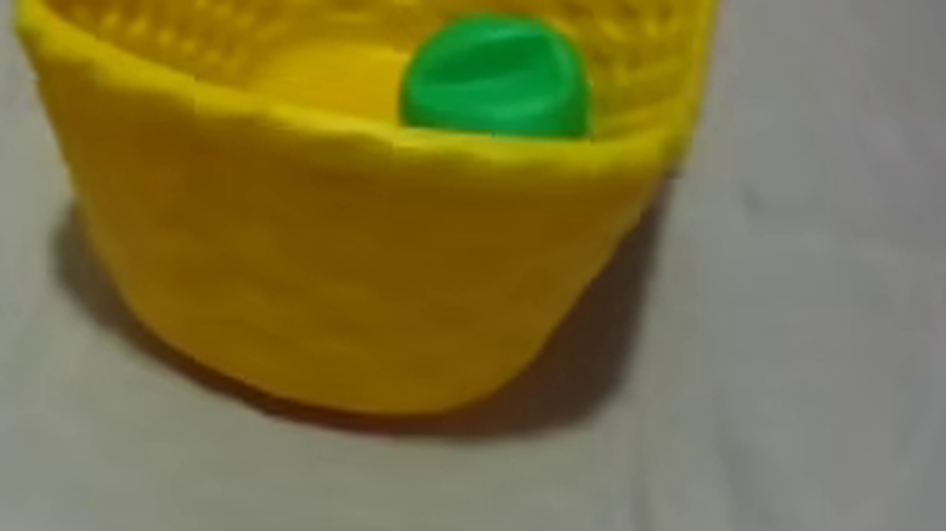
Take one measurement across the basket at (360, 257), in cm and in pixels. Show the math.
Actual size ≈ 16.1 cm
Edges: (25, 44), (676, 162)
Size in the image = √((676 - 25)² + (162 - 44)²) = 662 px
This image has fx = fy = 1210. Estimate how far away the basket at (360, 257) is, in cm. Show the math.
Depth = focal length × actual size / size in the image = 1210 × 16.1 / 662 = 29.4 cm
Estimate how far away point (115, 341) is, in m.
0.35
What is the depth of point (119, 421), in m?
0.33
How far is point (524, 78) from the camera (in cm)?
38.6
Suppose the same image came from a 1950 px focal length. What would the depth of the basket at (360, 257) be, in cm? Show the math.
Depth = focal length × actual size / size in the image = 1950 × 16.1 / 662 = 47.4 cm
